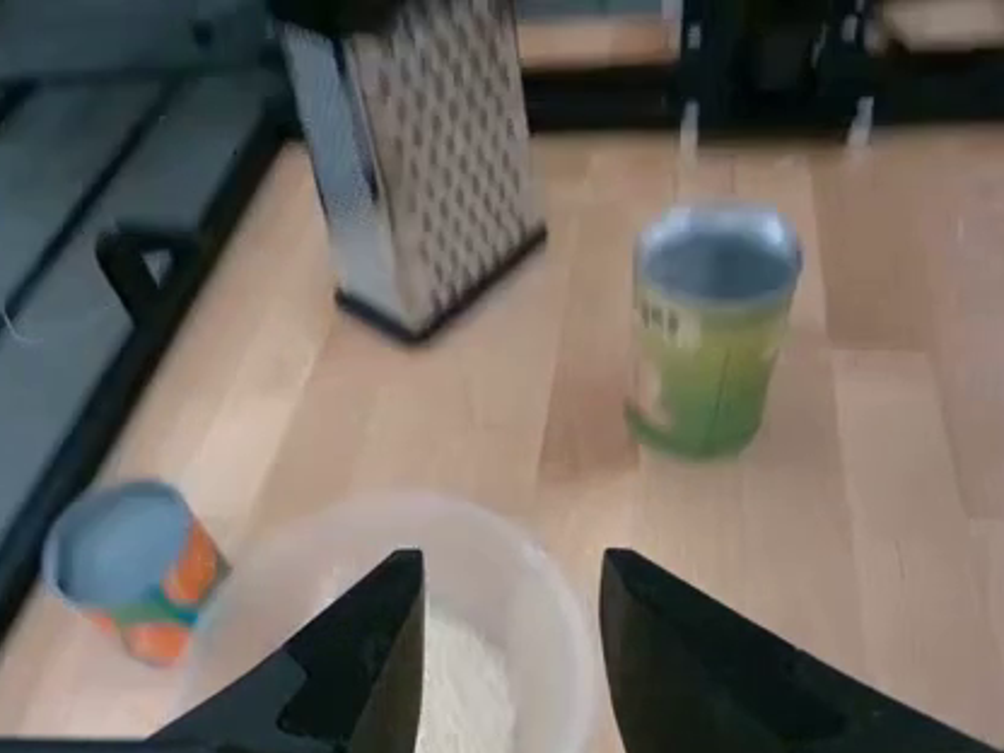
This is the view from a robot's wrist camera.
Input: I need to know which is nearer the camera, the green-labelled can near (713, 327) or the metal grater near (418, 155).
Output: the green-labelled can
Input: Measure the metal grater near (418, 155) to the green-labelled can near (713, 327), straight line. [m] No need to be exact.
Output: approx. 0.17 metres
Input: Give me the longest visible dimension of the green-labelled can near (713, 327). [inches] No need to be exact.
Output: approx. 4 inches
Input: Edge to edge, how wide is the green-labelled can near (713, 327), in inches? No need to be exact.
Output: approx. 2 inches
